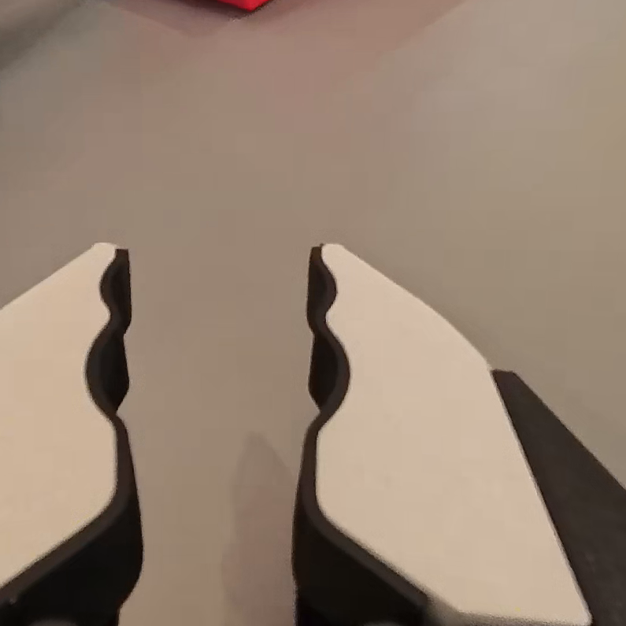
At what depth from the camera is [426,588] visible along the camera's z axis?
0.221ft

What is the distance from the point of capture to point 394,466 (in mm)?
80

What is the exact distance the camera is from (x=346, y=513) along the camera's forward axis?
0.073 metres

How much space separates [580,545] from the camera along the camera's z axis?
0.244 feet

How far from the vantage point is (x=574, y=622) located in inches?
2.62

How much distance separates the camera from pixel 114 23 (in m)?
0.427
